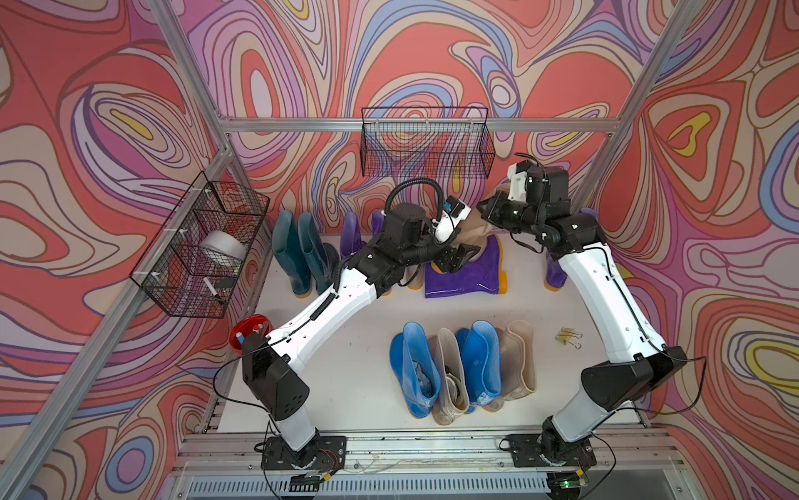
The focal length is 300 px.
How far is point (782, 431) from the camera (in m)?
0.542
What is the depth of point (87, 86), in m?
0.541
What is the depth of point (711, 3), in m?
0.666
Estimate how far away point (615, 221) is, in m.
0.911
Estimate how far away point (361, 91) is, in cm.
86.5
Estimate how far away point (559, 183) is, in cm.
51.9
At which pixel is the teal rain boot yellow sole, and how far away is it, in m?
(289, 255), 0.834 m
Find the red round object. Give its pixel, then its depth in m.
(245, 326), 0.823 m
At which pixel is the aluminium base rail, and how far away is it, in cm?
(427, 466), 74.0 cm
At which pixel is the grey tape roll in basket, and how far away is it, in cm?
(218, 245), 74.5 cm
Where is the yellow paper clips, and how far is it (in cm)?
(562, 337), 93.5 cm
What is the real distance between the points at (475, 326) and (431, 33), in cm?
73.0
